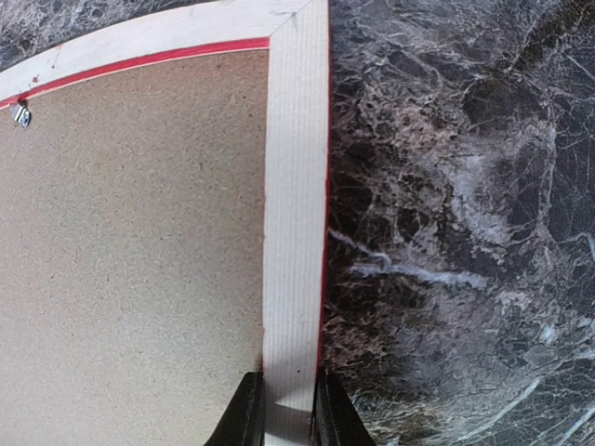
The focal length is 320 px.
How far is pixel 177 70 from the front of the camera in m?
0.10

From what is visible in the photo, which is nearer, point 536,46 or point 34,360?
point 536,46

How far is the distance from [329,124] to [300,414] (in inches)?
3.78

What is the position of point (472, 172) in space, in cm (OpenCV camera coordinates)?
(5.8, -1.6, 8.9)

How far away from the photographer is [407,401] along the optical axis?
10.0 centimetres

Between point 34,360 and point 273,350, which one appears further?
point 34,360

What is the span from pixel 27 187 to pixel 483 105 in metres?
0.19

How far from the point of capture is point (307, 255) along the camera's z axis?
9.4cm

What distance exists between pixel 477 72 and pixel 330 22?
0.168 ft

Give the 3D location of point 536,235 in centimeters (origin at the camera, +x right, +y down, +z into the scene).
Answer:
(8.5, 0.4, 8.6)

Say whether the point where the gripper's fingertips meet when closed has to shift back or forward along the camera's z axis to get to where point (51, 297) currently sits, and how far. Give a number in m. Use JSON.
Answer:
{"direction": "forward", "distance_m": 0.022}

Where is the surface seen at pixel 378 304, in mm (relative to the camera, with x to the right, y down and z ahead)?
(29, 26, 98)

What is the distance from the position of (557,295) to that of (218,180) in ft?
0.42

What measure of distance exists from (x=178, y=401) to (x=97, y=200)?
8.6 centimetres

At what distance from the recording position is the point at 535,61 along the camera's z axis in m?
0.08

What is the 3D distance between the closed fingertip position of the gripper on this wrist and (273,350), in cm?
1.3

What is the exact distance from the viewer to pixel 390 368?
0.10 metres

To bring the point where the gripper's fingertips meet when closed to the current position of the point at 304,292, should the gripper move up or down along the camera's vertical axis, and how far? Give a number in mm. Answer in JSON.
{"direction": "up", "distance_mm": 31}

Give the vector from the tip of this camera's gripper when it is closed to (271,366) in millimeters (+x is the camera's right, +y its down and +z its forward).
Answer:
(-6, -4, 5)

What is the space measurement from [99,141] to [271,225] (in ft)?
0.24

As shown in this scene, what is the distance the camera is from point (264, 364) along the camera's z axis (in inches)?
3.91

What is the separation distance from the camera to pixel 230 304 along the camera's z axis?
0.10 metres

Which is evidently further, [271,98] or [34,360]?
[34,360]

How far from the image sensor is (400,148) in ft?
0.30

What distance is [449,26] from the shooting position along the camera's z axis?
84 mm
